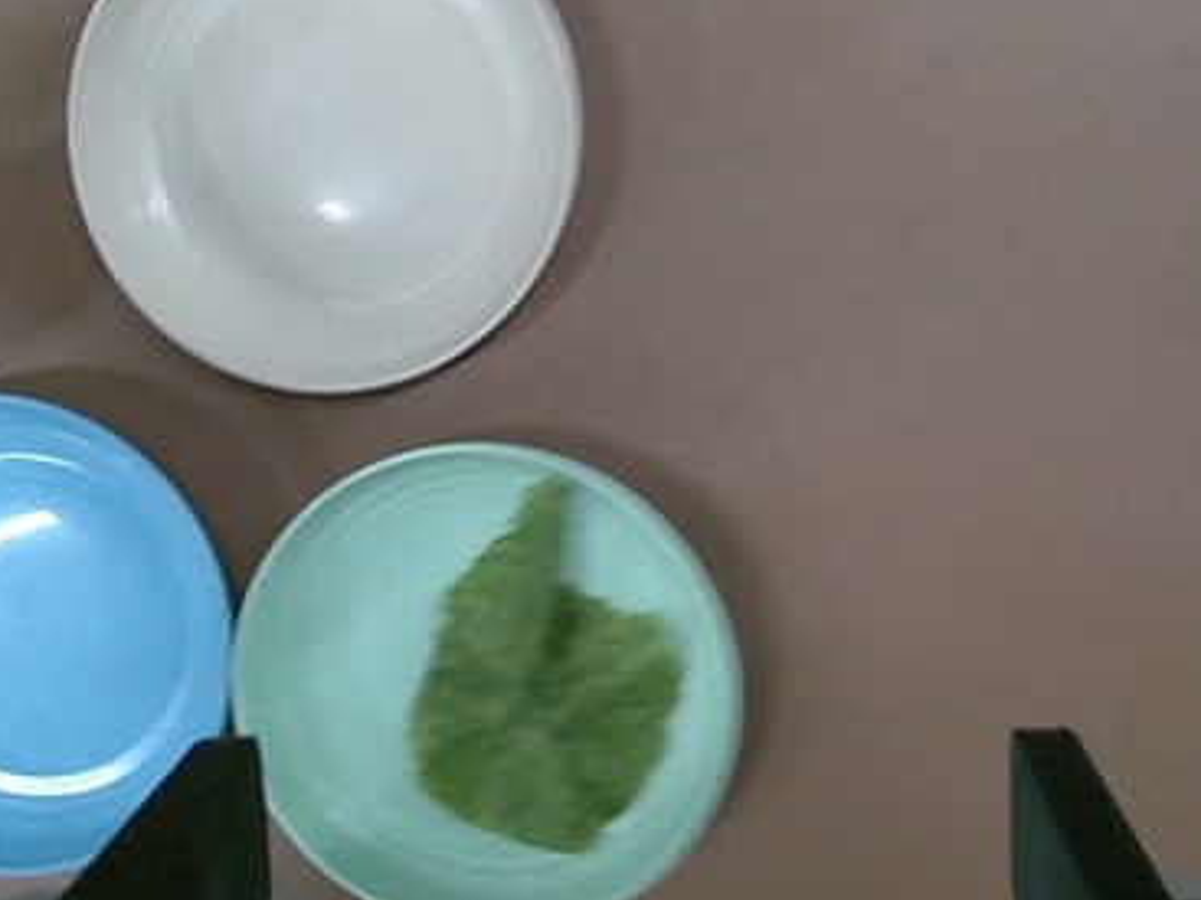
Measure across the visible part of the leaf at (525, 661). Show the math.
Actual span ≈ 10.2 cm
Opposite edges: (447, 600), (655, 763)
Span in the image = √((655 - 447)² + (763 - 600)²) = 264 px
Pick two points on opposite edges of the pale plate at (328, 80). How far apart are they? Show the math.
Actual span ≈ 19.3 cm
Opposite edges: (70, 126), (580, 126)
Span in the image = 580 - 70 = 510 px
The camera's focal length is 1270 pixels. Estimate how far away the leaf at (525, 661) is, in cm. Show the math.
Distance from the camera = focal length · actual span / span in the image = 1270 · 10.2 / 264 = 49.1 cm
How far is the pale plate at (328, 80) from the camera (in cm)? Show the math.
Distance from the camera = focal length · actual span / span in the image = 1270 · 19.3 / 510 = 48.1 cm
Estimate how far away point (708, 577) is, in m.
0.481
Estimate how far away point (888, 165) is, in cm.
48.1
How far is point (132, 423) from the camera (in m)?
0.513
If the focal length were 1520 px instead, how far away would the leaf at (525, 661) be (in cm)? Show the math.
Distance from the camera = focal length · actual span / span in the image = 1520 · 10.2 / 264 = 58.7 cm
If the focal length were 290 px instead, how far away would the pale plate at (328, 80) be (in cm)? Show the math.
Distance from the camera = focal length · actual span / span in the image = 290 · 19.3 / 510 = 11.0 cm
